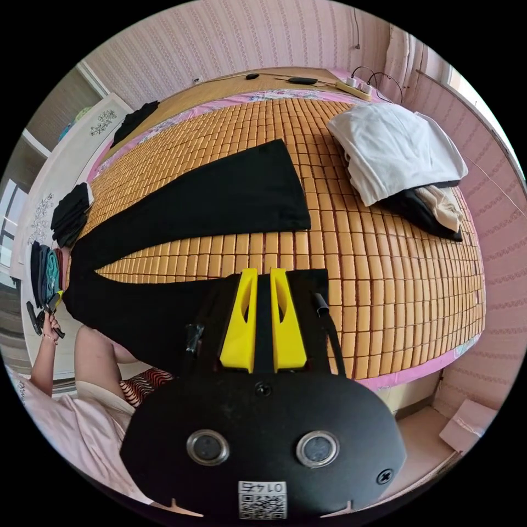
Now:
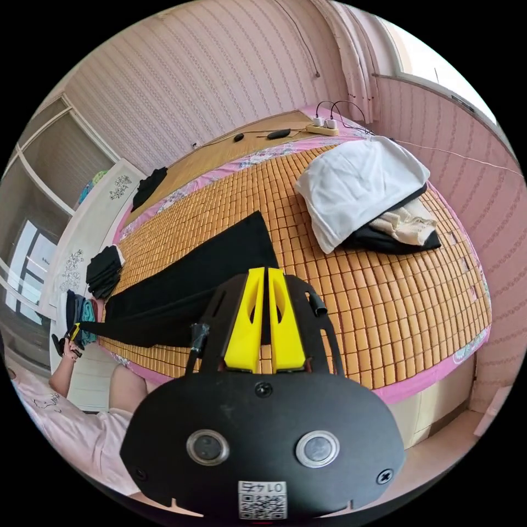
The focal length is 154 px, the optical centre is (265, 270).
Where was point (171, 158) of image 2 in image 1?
[165, 93]
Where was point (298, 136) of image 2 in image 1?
[325, 88]
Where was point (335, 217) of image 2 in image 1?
[384, 167]
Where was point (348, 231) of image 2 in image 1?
[398, 187]
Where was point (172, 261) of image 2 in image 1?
[146, 193]
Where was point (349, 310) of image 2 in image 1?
[382, 281]
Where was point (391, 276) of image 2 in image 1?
[421, 253]
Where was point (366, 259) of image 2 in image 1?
[401, 227]
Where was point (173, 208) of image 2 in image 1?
[158, 136]
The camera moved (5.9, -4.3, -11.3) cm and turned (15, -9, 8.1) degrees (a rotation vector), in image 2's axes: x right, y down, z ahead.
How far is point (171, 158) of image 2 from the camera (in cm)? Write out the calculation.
In image 1: (165, 93)
Lens distortion: too large to triangulate
Depth by eye ~ 142.9 cm
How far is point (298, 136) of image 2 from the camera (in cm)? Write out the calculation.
In image 1: (325, 88)
Lens distortion: too large to triangulate
Depth by eye ~ 69.9 cm
